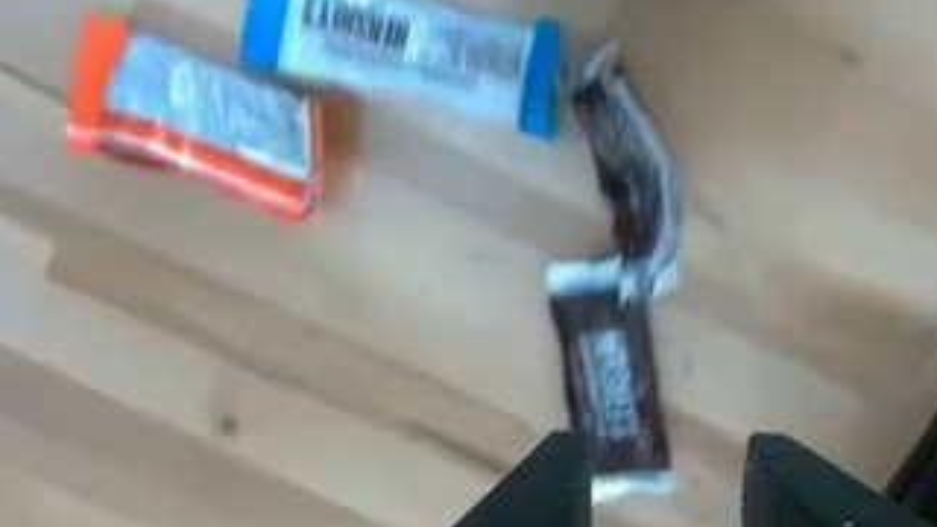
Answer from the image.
(1) Is the claw right of the blue-and-white bar @ (402, 39)? Yes or no?
Solution: Yes.
(2) Look at the twisted dark wrapper: is the orange-red bar @ (197, 103) to its left or its right in the photo?
Solution: Left.
(3) Which direction, right or left, gets the dark brown bar @ (613, 390) over to the blue-and-white bar @ (402, 39)?
Solution: Left.
(4) Considering only the image's vertical axis, to reach the orange-red bar @ (197, 103), which way does the dark brown bar @ (613, 390) need to move?
Solution: Up.
(5) In image coordinates, must the blue-and-white bar @ (402, 39) move up or down to reach the twisted dark wrapper?
Solution: Down.
